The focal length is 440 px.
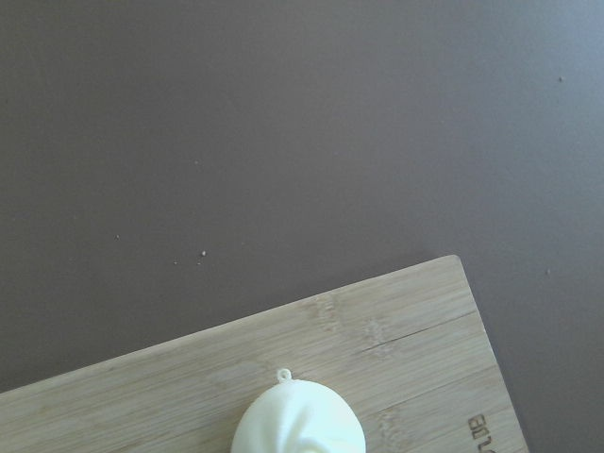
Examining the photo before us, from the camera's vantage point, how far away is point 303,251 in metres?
0.251

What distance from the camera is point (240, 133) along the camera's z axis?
0.257 meters

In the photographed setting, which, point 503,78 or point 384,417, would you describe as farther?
point 503,78

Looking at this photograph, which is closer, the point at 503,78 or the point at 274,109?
the point at 274,109

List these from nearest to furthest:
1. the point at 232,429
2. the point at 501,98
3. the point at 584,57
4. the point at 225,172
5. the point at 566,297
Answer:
the point at 232,429, the point at 225,172, the point at 566,297, the point at 501,98, the point at 584,57

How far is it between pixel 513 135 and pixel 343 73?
0.408 ft

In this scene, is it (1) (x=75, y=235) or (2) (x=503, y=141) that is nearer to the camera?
(1) (x=75, y=235)

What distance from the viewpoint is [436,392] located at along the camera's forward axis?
23.2 cm

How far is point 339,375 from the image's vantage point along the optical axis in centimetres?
22.4

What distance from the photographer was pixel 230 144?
25.5 centimetres

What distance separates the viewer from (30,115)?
0.235 meters

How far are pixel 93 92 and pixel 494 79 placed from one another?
25.8 cm

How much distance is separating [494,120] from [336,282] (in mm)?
159

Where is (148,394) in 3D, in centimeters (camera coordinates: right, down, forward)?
(-7.2, 7.7, 20.4)

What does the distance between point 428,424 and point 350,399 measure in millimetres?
44

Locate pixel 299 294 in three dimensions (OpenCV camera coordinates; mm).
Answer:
(-1, 37, 245)

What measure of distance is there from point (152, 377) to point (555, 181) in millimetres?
278

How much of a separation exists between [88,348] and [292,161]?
0.148 metres

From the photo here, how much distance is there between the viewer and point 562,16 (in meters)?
0.328

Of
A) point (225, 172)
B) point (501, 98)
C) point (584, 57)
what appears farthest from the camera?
point (584, 57)

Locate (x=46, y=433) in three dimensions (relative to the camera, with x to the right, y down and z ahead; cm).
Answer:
(-11.3, 9.1, 19.2)

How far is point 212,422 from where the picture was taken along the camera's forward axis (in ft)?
0.678

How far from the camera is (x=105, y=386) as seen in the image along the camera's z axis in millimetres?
202
